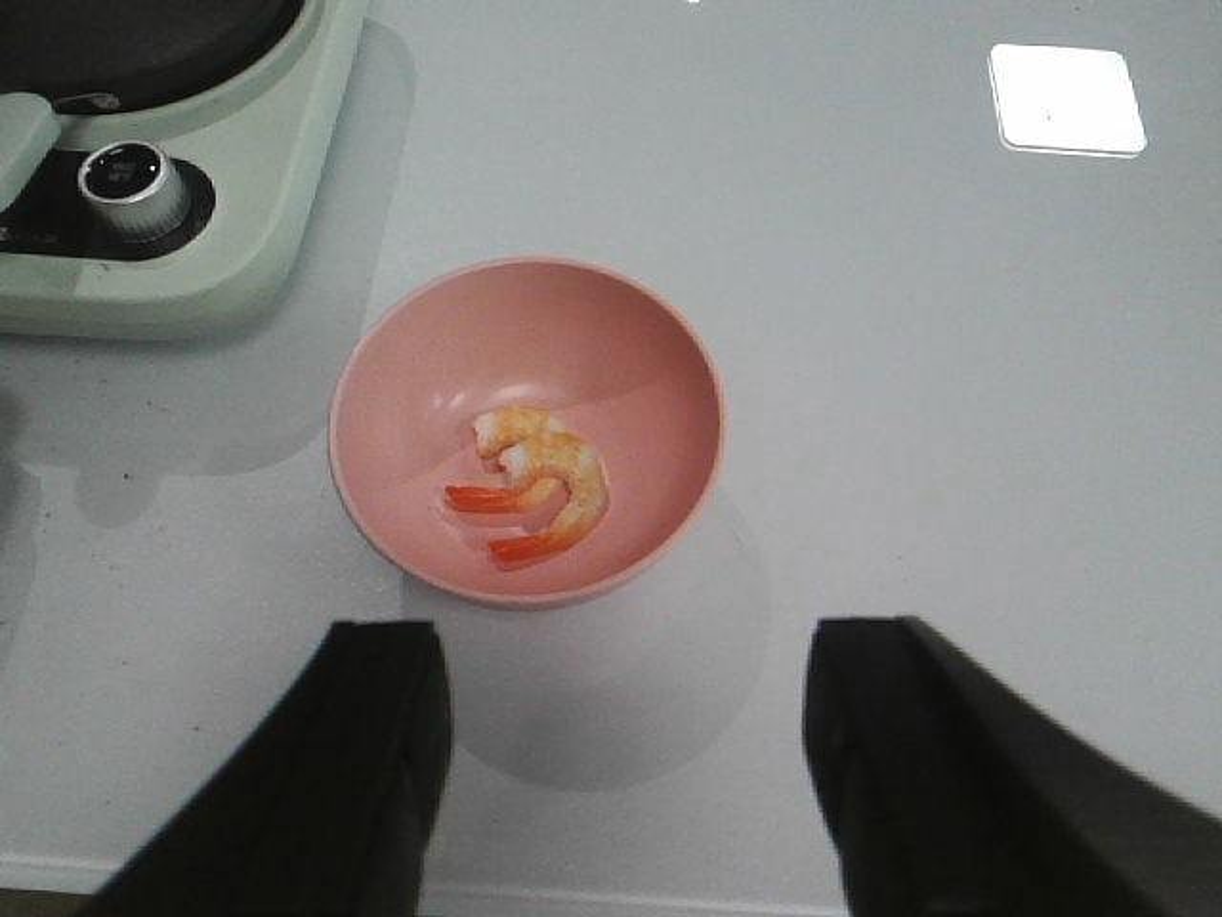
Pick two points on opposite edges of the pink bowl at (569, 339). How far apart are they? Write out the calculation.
Physical size ~ 13.3 cm
Opposite edges: (331, 432), (722, 432)
Size in pixels = 722 - 331 = 391 px
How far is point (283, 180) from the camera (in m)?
0.368
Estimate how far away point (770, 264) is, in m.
0.429
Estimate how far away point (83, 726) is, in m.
0.327
